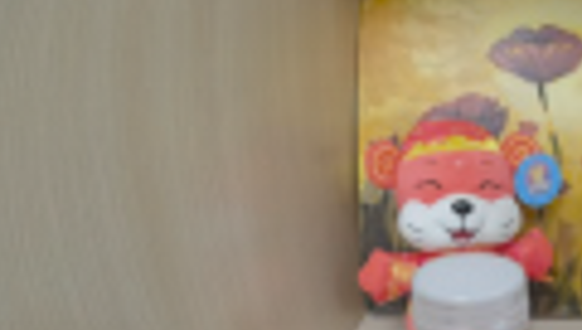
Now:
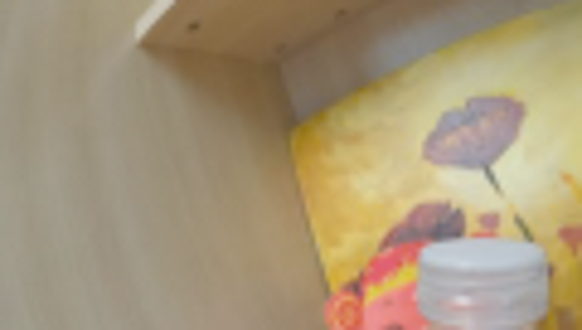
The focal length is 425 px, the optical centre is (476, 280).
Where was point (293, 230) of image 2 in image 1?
[344, 79]
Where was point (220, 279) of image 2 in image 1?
[282, 94]
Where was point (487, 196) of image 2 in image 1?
[533, 107]
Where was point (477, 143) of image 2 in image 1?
[539, 62]
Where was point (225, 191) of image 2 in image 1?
[306, 21]
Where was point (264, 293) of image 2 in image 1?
[310, 123]
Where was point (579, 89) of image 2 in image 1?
out of view
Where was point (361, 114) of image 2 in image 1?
[442, 1]
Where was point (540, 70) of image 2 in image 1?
out of view
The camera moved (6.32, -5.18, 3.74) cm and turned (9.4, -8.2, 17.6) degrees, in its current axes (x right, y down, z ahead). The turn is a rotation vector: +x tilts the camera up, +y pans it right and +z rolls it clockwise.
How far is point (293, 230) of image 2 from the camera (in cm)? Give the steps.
Match in image 1: (344, 79)
Lens distortion: too large to triangulate
Estimated depth: about 42.2 cm
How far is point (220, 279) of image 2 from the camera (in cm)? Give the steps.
Match in image 1: (282, 94)
Lens distortion: too large to triangulate
Estimated depth: about 30.3 cm
